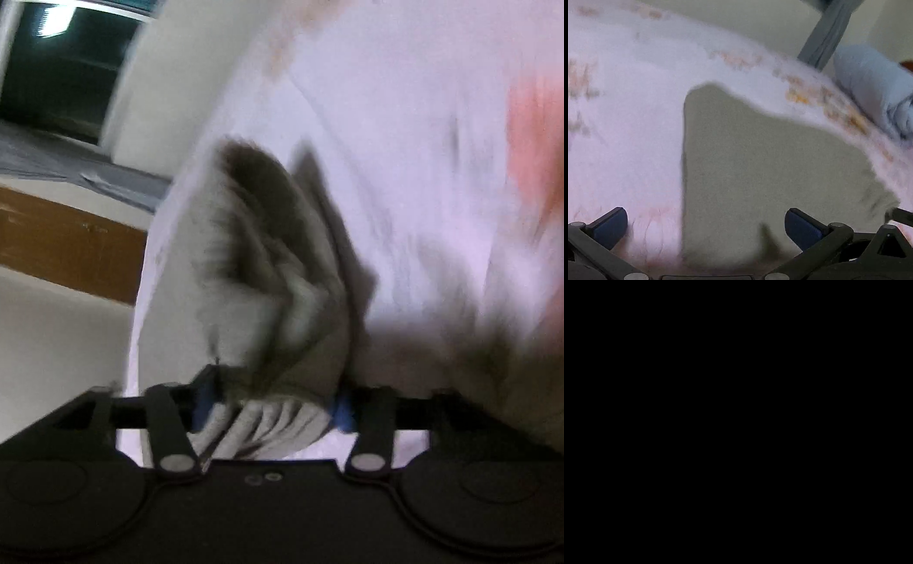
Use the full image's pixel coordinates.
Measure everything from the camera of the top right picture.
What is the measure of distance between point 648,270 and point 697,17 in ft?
5.256

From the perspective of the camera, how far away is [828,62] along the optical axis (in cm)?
171.4

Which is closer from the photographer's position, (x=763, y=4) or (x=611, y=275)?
(x=611, y=275)

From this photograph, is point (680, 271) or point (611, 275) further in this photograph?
point (680, 271)

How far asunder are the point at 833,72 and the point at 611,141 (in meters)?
1.838

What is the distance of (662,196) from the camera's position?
208mm

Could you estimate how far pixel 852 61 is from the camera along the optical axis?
1.126 meters

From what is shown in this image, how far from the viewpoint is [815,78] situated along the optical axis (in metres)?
1.073

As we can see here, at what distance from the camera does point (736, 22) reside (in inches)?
59.94

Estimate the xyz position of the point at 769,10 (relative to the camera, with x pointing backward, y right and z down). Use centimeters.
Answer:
(-152.8, 23.4, -91.1)

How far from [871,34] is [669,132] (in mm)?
2105

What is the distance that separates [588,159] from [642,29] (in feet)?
1.702

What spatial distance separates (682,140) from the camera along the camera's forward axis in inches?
11.24

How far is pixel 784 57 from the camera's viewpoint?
1.112 metres

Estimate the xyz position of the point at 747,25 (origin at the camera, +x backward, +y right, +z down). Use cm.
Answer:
(-155.3, 6.9, -79.7)

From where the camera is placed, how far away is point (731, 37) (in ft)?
3.100

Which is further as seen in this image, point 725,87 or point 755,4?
point 755,4
